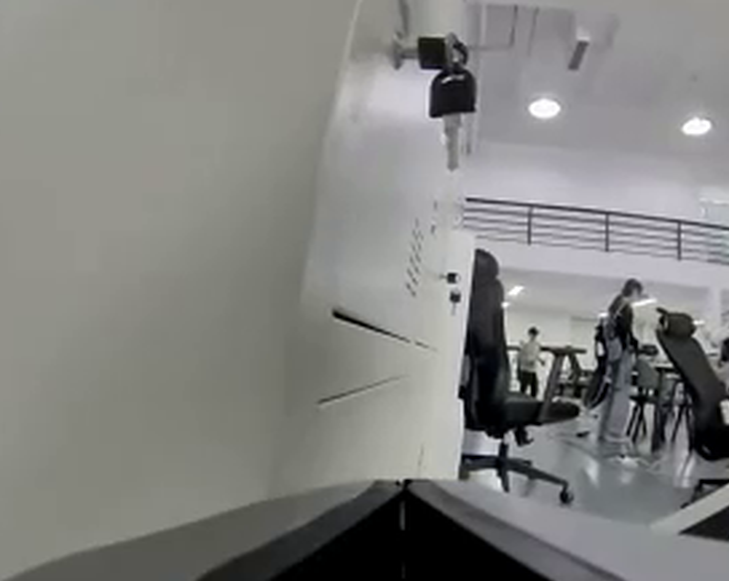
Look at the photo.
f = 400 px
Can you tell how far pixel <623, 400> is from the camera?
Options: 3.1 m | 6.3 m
3.1 m
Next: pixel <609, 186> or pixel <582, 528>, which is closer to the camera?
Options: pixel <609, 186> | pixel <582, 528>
pixel <582, 528>
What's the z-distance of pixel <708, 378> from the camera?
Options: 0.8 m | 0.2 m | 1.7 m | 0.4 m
1.7 m
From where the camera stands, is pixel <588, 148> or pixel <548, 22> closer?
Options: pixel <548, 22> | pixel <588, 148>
pixel <548, 22>
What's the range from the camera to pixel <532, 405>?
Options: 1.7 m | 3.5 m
1.7 m
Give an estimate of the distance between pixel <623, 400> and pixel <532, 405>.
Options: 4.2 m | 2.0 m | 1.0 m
2.0 m
